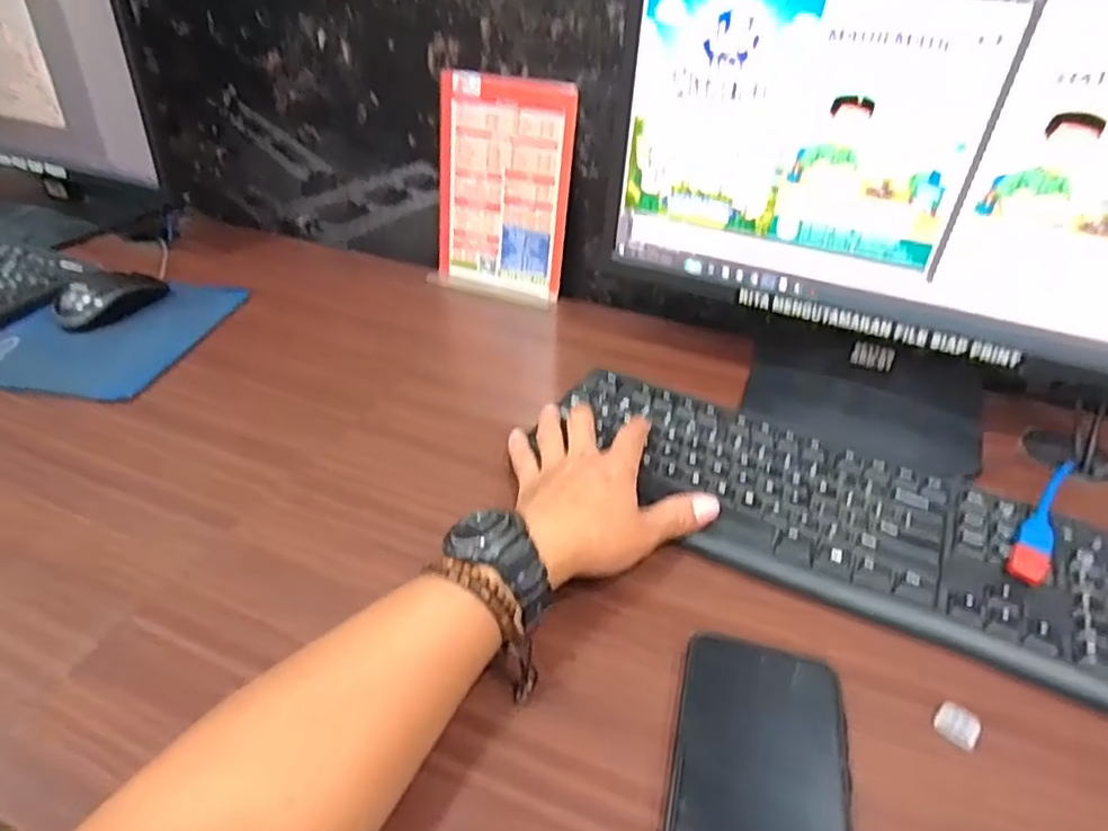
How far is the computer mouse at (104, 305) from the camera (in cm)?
63.5
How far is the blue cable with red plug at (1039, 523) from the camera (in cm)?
43.4
